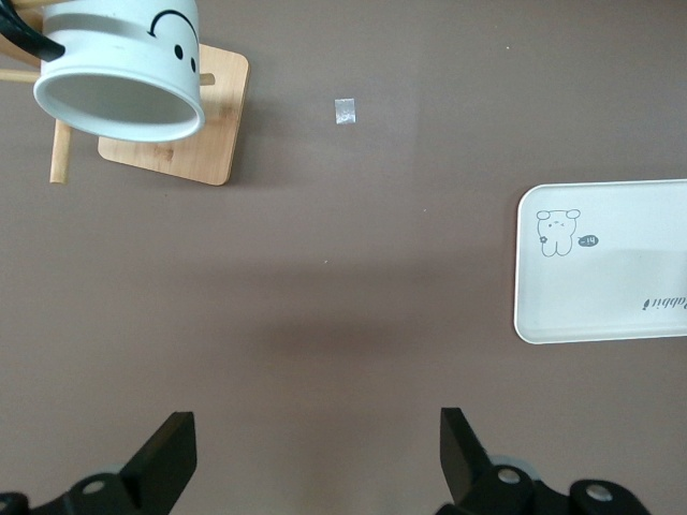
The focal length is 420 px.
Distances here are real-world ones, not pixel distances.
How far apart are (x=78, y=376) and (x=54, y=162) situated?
39.9 centimetres

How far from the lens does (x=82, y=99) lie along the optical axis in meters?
0.27

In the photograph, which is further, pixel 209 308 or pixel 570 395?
pixel 570 395

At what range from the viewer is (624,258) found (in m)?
0.56

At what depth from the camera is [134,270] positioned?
545 millimetres

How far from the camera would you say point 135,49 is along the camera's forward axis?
0.756 ft

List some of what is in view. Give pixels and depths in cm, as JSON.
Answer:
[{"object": "tray", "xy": [624, 248], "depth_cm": 56.2}, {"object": "small pale scrap", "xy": [347, 111], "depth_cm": 52.0}, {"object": "cup", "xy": [125, 64], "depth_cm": 22.6}]

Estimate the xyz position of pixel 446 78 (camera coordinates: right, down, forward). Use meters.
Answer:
(0.124, -0.229, 0.517)

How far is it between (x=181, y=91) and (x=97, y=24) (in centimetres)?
5.2

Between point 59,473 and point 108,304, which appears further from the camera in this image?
point 59,473

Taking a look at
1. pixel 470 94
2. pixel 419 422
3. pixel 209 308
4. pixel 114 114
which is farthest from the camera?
pixel 419 422

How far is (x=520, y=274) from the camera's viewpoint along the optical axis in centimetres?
56.2

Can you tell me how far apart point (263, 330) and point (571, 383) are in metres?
0.45

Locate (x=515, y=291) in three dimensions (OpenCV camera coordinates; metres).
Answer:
(0.231, 0.040, 0.566)

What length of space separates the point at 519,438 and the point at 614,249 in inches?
11.84

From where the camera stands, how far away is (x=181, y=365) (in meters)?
0.57

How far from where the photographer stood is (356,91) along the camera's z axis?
0.52 m

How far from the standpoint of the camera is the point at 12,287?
0.54m
